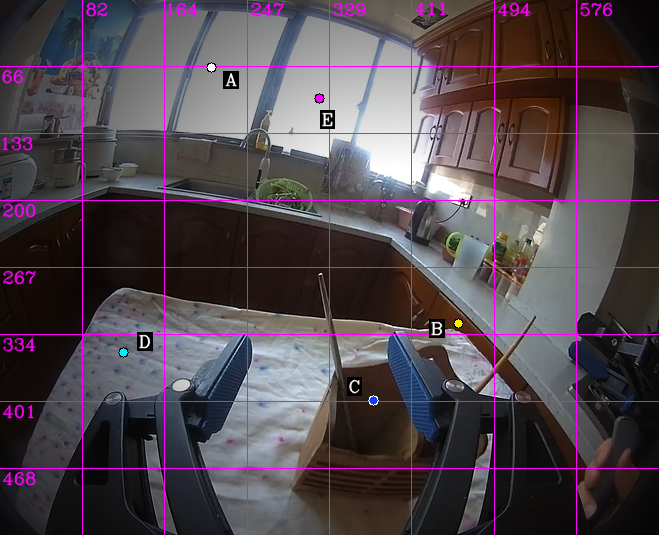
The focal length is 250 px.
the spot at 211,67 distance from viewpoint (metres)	1.281
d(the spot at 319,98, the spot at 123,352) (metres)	1.841
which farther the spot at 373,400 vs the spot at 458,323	spot at 458,323
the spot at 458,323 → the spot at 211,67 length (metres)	2.113
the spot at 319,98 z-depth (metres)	1.507
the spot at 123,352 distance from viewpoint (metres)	0.275
